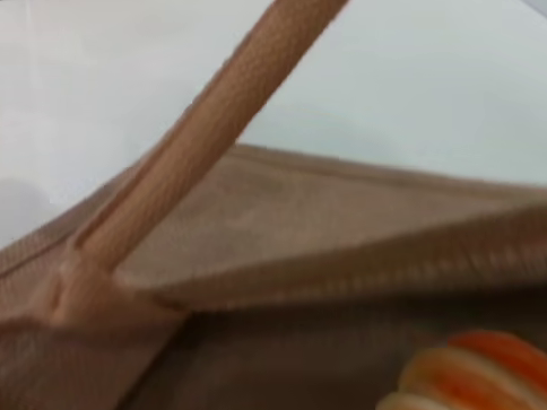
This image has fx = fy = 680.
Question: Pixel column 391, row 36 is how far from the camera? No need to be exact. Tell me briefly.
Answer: Depth: 59cm.

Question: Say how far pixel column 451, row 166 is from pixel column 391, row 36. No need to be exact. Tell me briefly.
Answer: Roughly 18cm in a straight line.

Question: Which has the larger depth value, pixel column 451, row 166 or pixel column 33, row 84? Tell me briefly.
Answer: Pixel column 33, row 84 sits farther back.

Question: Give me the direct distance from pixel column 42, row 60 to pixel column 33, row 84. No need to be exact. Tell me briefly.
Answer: About 4cm.

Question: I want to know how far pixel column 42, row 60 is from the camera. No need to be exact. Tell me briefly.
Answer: I'd say 60cm.

